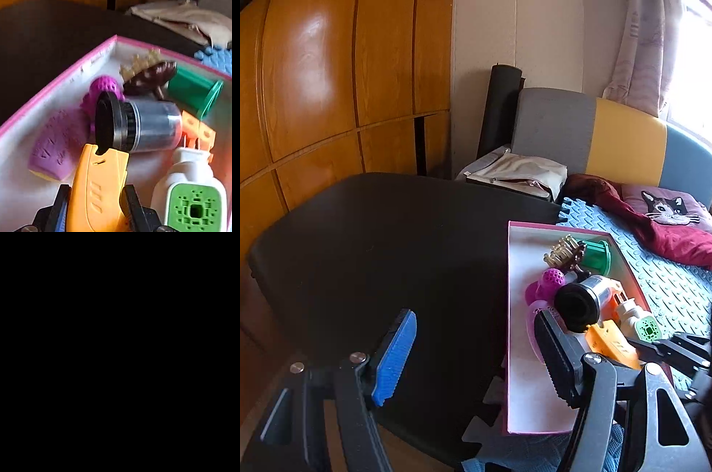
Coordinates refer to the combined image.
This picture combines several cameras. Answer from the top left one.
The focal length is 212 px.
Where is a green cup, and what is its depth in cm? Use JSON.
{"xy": [196, 93], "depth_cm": 20.6}
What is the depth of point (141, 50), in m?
0.28
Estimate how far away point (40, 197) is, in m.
0.16
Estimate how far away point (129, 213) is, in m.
0.09
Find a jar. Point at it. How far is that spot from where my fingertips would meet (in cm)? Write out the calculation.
Where the fingertips would meet: at (98, 191), depth: about 12.9 cm
Jar: at (136, 123), depth: about 15.1 cm
Ahead = object depth - fingertip depth = 15.1 - 12.9 = 2.2 cm
Right of the fingertips: about 2.7 cm
Down from the fingertips: about -4.4 cm
Straight-line distance = sqrt(ahead^2 + right^2 + down^2) = sqrt(2.2^2 + 2.7^2 + (-4.4)^2) = 5.6 cm
